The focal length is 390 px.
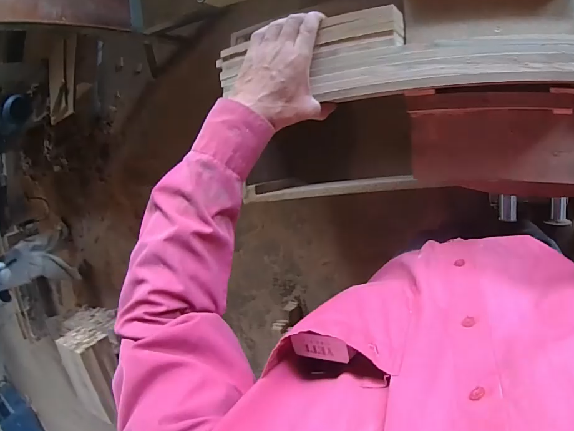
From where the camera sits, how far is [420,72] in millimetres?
394

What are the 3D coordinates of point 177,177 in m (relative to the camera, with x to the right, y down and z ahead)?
(-0.119, -0.042, 0.400)

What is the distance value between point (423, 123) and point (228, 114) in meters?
0.233

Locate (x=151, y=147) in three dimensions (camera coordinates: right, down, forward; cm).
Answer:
(-85.8, -41.9, 225.8)

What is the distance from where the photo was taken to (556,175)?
1.222 feet

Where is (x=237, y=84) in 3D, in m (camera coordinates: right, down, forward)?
(-0.067, -0.155, 0.444)

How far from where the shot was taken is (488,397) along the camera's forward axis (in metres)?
0.205

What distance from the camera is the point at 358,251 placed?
160.6 cm

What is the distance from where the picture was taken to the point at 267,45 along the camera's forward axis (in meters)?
0.438

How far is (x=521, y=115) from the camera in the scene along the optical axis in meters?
0.378

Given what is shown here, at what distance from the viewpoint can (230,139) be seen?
0.410 metres

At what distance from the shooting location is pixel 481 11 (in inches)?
15.07

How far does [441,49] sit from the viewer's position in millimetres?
370

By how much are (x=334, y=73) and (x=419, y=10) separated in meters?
0.137
